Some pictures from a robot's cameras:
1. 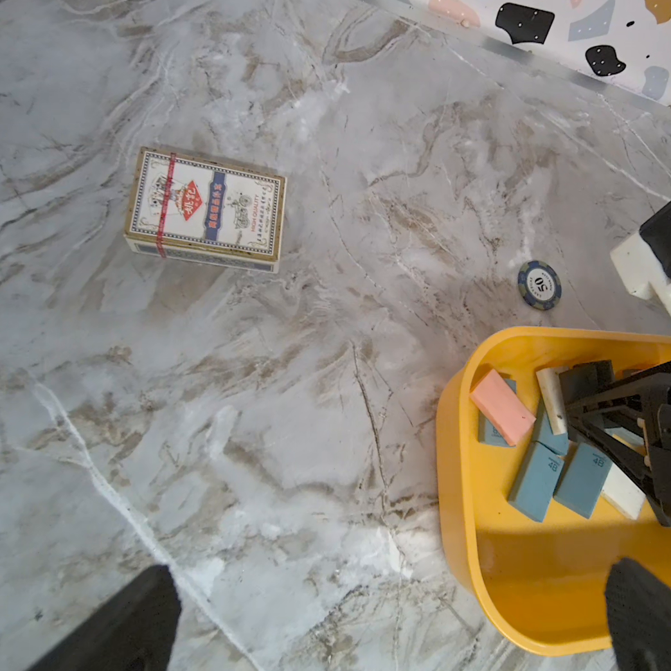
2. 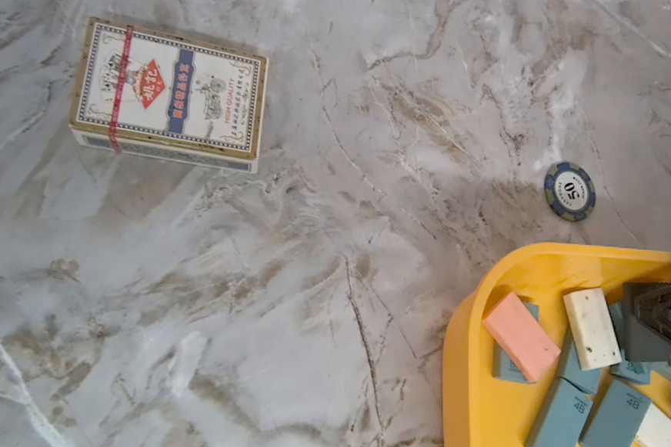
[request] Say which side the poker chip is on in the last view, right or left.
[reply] right
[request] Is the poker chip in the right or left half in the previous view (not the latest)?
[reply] right
